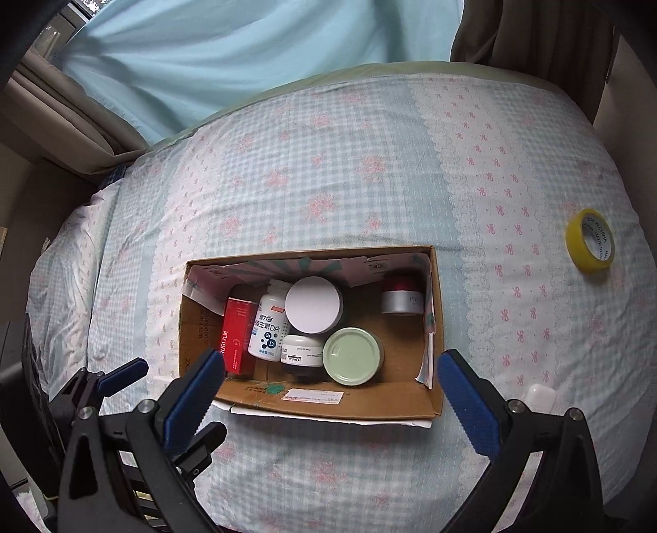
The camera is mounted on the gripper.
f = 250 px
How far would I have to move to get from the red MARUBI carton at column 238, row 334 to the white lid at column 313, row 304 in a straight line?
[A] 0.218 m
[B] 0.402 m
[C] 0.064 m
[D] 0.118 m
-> [D]
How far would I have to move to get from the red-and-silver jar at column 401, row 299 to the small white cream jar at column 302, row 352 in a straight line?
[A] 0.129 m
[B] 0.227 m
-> [A]
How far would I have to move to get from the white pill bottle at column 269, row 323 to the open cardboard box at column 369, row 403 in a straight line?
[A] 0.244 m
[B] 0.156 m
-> [B]
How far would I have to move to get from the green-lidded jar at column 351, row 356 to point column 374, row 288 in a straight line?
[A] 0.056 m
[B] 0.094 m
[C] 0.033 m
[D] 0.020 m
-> [B]
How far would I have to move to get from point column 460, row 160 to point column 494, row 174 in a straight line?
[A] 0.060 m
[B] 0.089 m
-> [A]
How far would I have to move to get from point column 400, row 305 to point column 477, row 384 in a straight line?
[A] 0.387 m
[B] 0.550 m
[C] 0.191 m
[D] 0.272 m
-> [C]
